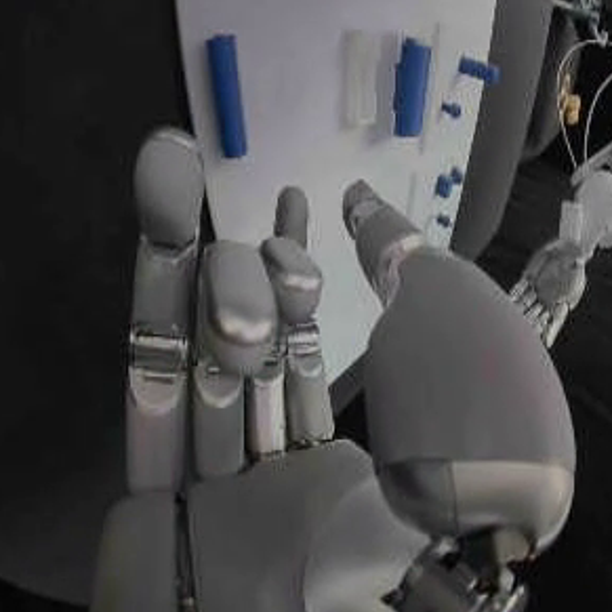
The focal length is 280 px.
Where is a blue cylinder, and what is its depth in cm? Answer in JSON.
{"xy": [221, 49], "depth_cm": 10.8}
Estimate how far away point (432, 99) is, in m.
0.251
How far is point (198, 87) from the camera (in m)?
0.122
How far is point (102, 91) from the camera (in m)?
0.094
